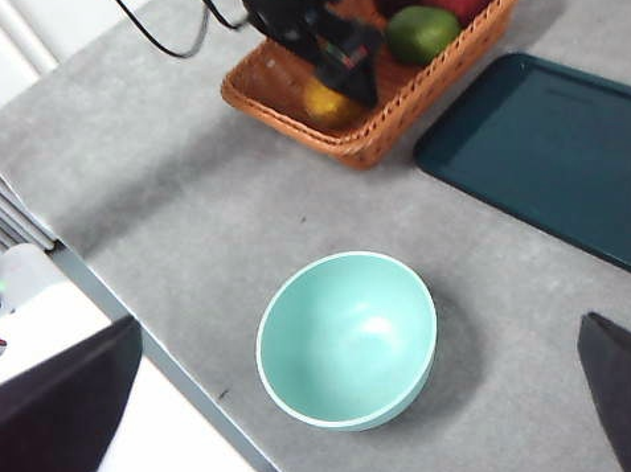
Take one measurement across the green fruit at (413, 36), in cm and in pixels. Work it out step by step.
Actual size: about 6.2 cm
Edges: (394, 56), (443, 9)
Apparent size = sqrt((443 - 394)^2 + (56 - 9)^2) = 68 px
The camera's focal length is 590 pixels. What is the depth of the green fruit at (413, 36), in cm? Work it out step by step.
Depth = focal length * actual size / apparent size = 590 * 6.2 / 68 = 53.8 cm
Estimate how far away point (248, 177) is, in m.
0.57
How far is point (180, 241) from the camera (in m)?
0.54
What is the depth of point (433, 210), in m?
0.49
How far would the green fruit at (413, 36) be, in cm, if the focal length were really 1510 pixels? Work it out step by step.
Depth = focal length * actual size / apparent size = 1510 * 6.2 / 68 = 137.7 cm
